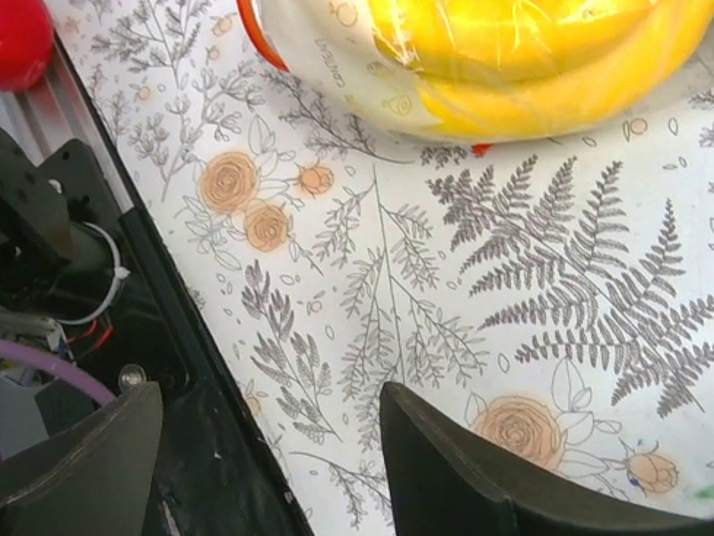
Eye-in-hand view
Query: By how much should the gripper move forward to bring its tips level with the bag at [440, 53], in cm? Round it.
Result: about 14 cm
Query: Give the lateral move that would center the gripper on the bag at [440, 53]. Measure in cm. Round it.
Result: right by 7 cm
